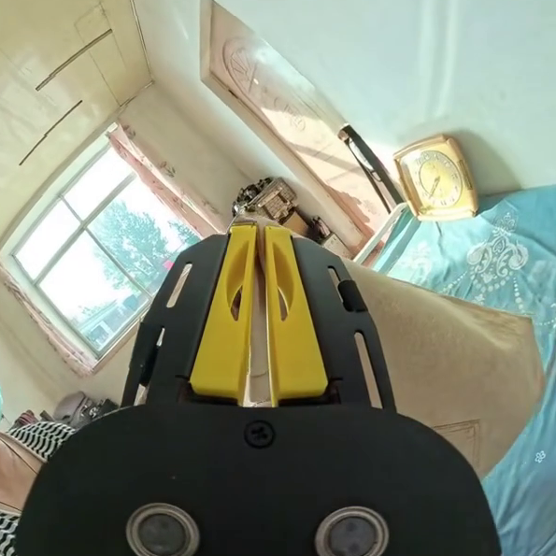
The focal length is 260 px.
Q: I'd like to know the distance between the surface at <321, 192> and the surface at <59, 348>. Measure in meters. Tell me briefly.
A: Around 3.60 metres, point to point.
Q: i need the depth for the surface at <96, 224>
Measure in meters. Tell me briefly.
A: Estimated at 2.87 metres.
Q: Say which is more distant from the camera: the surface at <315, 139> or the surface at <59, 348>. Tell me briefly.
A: The surface at <59, 348> sits farther back.
